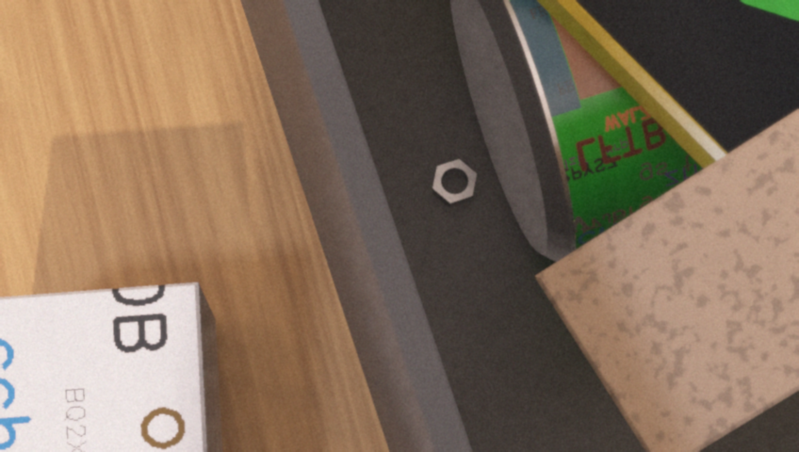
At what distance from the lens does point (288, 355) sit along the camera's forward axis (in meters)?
0.445

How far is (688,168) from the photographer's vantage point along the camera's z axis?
39.2 centimetres

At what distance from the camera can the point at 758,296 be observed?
1.052 feet

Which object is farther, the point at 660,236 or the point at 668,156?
the point at 668,156

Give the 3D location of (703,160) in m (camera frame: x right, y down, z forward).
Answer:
(0.060, -0.013, 0.371)

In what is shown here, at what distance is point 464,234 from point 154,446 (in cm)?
9.6

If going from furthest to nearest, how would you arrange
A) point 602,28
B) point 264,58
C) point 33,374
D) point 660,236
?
point 264,58, point 33,374, point 602,28, point 660,236

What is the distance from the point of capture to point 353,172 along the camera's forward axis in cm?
27.9

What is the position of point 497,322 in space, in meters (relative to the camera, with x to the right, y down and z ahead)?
(0.023, 0.023, 0.444)

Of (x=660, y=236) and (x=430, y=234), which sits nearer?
(x=660, y=236)

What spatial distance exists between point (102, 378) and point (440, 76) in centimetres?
11.6

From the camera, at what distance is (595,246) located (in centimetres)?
32.5

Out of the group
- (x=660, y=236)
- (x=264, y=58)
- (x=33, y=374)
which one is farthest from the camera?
(x=264, y=58)

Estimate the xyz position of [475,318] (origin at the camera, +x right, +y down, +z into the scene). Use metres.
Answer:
(0.018, 0.022, 0.444)

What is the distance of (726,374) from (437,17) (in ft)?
0.551

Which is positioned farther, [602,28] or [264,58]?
[264,58]

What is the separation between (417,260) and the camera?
447 mm

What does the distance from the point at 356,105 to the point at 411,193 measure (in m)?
0.026

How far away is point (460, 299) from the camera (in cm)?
44.5

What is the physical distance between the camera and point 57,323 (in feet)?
1.330

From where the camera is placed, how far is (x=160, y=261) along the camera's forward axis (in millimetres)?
451

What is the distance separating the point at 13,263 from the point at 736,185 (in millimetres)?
199
